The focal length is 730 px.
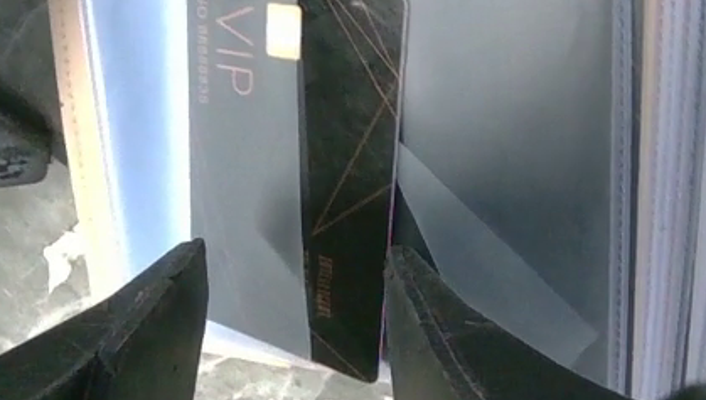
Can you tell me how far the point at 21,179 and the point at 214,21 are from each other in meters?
0.069

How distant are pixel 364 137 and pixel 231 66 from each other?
3.4cm

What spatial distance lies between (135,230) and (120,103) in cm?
3.3

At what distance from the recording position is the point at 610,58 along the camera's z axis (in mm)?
131

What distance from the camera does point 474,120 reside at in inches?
5.58

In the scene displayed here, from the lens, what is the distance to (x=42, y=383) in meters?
0.077

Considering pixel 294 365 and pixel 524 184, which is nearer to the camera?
pixel 524 184

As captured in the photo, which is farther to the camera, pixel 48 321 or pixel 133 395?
pixel 48 321

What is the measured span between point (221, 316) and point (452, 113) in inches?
3.11

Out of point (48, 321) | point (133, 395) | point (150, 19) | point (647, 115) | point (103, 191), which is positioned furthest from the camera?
point (48, 321)

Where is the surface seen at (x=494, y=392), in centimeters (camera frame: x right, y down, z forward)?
(1.4, 2.0, 7.6)

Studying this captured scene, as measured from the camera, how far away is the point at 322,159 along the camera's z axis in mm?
155

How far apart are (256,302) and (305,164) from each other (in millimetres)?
39

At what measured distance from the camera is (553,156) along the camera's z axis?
0.458 ft

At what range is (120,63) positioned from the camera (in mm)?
168

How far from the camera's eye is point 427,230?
15.2 cm

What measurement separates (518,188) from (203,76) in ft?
0.237

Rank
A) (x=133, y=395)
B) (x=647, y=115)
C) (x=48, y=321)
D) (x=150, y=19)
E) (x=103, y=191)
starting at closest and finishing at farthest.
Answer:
(x=133, y=395) < (x=647, y=115) < (x=150, y=19) < (x=103, y=191) < (x=48, y=321)

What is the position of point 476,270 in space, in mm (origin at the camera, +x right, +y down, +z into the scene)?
(25, 14, 152)

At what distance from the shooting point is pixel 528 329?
0.153 m

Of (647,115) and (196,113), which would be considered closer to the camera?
(647,115)

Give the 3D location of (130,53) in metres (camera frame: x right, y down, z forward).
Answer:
(-0.052, -0.034, 0.167)

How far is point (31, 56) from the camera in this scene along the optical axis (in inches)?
7.26
